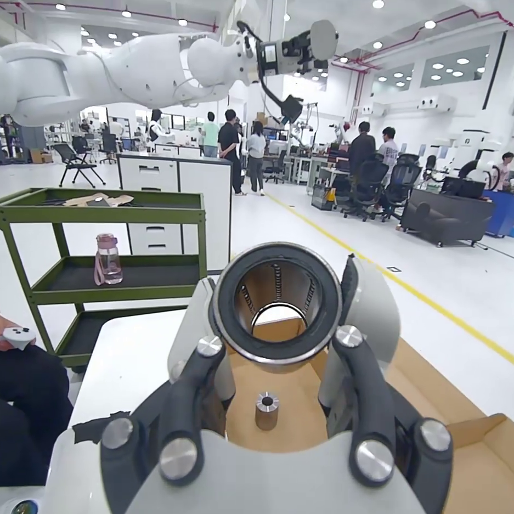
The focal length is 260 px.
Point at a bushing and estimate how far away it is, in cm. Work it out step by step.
Position in the image: (266, 408)
Edge pixels: (265, 430), (268, 392)
Size in the image = sqrt((268 - 265)^2 + (430 - 392)^2) = 38 px
Physical size: about 6.1 cm
Depth = focal length * physical size / size in the image = 260 * 6.1 / 38 = 41.7 cm
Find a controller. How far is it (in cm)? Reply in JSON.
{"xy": [7, 335], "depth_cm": 57.1}
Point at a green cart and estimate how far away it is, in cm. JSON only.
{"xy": [83, 263], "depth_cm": 117.4}
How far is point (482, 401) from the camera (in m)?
1.16
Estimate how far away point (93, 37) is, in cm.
479.4
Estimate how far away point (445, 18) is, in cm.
383.2
